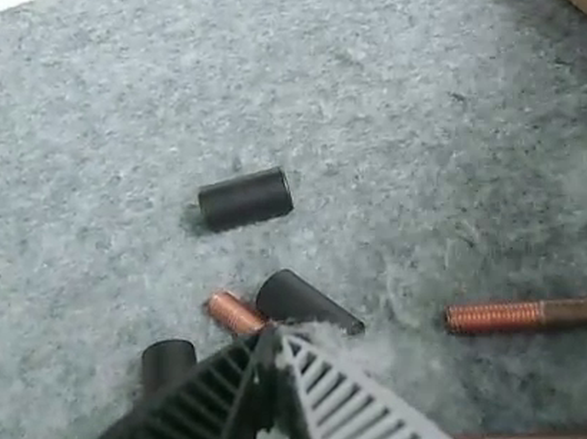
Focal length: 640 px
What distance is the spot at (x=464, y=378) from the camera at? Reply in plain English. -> Close to 19.6 cm.
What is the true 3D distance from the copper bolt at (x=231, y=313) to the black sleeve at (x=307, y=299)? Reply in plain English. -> 2.8 cm
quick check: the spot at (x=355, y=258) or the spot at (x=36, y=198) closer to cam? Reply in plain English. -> The spot at (x=355, y=258) is the nearer one.
